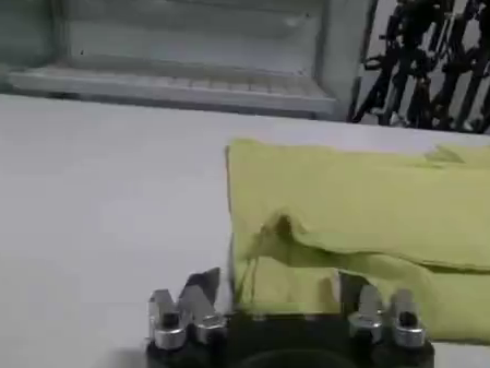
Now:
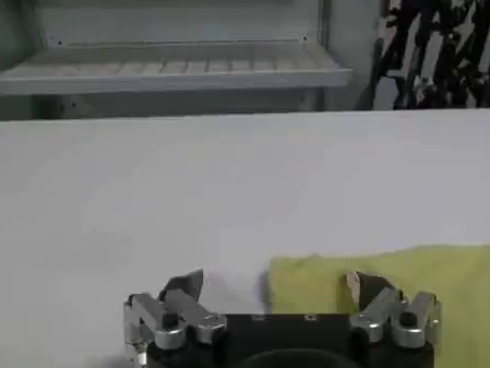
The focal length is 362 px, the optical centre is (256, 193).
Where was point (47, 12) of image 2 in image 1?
[76, 25]
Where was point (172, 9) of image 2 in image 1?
[186, 35]
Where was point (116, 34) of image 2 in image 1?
[133, 51]
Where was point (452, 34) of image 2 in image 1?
[424, 79]
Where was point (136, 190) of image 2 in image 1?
[148, 148]
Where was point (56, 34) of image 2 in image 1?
[80, 45]
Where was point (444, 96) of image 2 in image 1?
hidden
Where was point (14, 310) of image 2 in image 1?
[62, 197]
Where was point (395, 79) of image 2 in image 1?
[377, 115]
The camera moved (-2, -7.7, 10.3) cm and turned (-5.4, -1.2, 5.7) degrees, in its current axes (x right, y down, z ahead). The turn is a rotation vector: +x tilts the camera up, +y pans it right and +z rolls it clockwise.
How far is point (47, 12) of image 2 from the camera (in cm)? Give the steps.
Same point in image 1: (76, 25)
Lens distortion: small
Without the rotation = (76, 25) rotated by (5.4, 1.2, -5.7) degrees = (59, 3)
Shift in x = 59 − 47 = 12 px
Pixels from centre = 59 − 256 = -197 px
Depth = (focal length × move right − pixels from centre × move ahead) / shift = (362 × (-2) − (-197) × 10.3) / 12 = (-724 − (-2029.1)) / 12 = 1305.1 / 12 = 108.8 cm
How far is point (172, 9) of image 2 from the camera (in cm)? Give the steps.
Same point in image 1: (186, 35)
Lens distortion: small
Without the rotation = (186, 35) rotated by (5.4, 1.2, -5.7) degrees = (173, 1)
Shift in y = 1 − 9 = -8 px, too small to triangulate
Depth ≈ 114.4 cm
